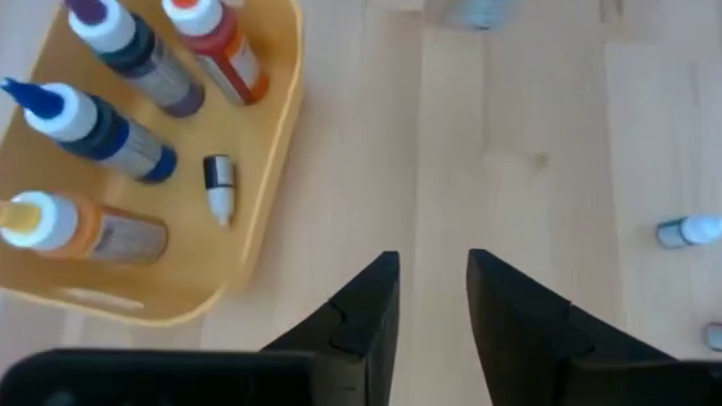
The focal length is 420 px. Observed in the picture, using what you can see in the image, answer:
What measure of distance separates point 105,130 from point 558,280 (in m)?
0.293

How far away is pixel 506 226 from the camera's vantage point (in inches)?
11.27

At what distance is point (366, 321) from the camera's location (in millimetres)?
68

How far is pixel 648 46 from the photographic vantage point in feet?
1.016

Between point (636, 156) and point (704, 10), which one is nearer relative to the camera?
point (636, 156)

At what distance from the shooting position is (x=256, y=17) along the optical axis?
0.916 ft

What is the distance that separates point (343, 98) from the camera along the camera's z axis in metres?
0.315

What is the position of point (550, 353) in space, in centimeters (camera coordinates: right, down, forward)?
(2.8, 2.2, 5.9)

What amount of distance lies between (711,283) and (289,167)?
30.4cm

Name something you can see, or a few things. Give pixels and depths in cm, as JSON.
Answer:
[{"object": "yellow tray", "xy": [271, 154], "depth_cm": 25.1}]

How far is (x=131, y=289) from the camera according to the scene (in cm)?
26.3

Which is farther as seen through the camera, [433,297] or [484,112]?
[484,112]

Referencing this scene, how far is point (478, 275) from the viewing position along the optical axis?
91mm

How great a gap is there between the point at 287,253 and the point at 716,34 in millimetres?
373

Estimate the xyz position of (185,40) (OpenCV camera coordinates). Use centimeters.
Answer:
(-10.0, -9.3, 24.2)

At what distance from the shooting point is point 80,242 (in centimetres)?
22.1

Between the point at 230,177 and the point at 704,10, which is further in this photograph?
the point at 704,10

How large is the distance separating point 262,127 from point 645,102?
289 mm
